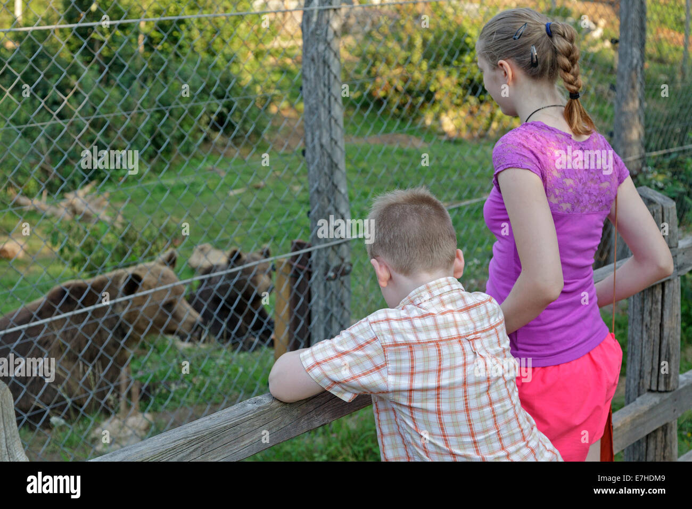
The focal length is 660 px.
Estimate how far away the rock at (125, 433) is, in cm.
374.8
